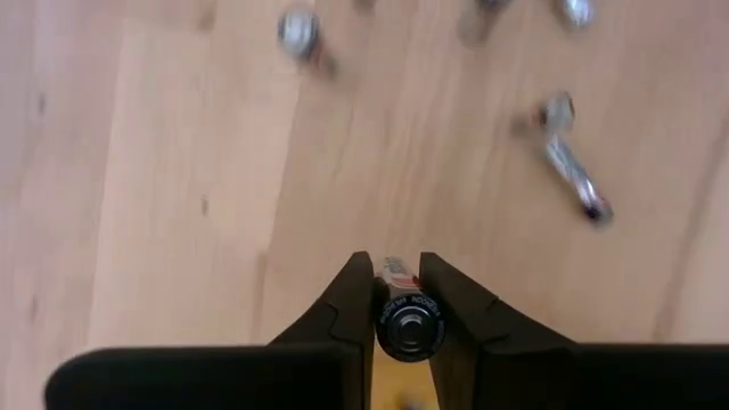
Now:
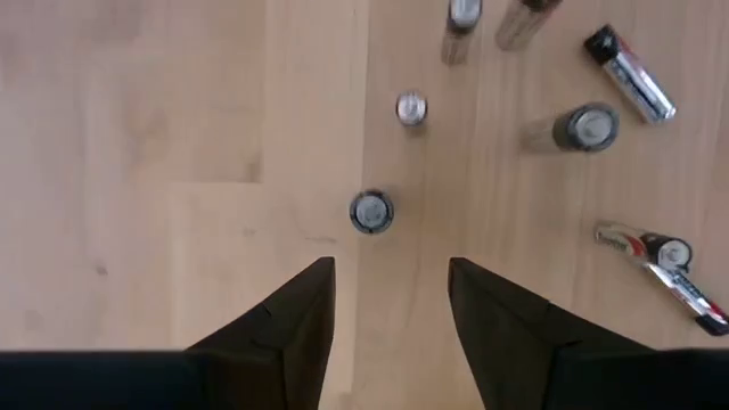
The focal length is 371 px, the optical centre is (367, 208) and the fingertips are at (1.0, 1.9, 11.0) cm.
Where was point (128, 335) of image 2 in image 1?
[60, 173]
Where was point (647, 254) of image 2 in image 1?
[541, 124]
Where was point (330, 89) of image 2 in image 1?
out of view
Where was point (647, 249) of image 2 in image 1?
[541, 120]
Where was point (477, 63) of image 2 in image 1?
out of view
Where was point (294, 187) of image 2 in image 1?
[243, 44]
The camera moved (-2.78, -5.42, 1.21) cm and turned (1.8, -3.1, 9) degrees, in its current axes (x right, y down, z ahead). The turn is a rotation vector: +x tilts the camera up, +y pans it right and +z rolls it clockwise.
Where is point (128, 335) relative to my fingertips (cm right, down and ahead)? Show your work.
In image 1: (60, 173)
Lens distortion: small
With the camera's turn undone = (60, 173) rotated by (-1.8, 3.1, -9) degrees = (92, 231)
Shift in y = 231 - 335 = -104 px
Pixels from centre = 231 - 208 = 23 px
Depth = (focal length * move down - pixels from centre * move ahead) / shift = (371 * (-5.42) - 23 * 1.21) / (-104) = (-2010.82 - 27.83) / (-104) = -2038.65 / (-104) = 19.6 cm
Right of the camera: about -12.8 cm
Down from the camera: about 6.8 cm
Offset = (right, down, depth) - fingertips = (-12.8, 6.8, 19.6) - (1.0, 1.9, 11.0) = (-13.8, 4.9, 8.6) cm
If I closed now, would that point be between the fingertips? no
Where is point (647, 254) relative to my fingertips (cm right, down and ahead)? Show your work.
In image 1: (541, 124)
Lens distortion: small
With the camera's turn undone = (541, 124) rotated by (-1.8, 3.1, -9) degrees = (550, 106)
Shift in y = 106 - 254 = -148 px
Pixels from centre = 106 - 208 = -102 px
Depth = (focal length * move down - pixels from centre * move ahead) / shift = (371 * (-5.42) - (-102) * 1.21) / (-148) = (-2010.82 - (-123.42)) / (-148) = -1887.4 / (-148) = 12.8 cm
Right of the camera = (x - centre x) * depth / focal length = (647 - 367) * 12.8 / 371 = 9.7 cm
Down from the camera = (y - centre y) * depth / focal length = (254 - 208) * 12.8 / 371 = 1.6 cm
Offset = (right, down, depth) - fingertips = (9.7, 1.6, 12.8) - (1.0, 1.9, 11.0) = (8.7, -0.3, 1.8) cm
If I closed now, would that point be between the fingertips? no
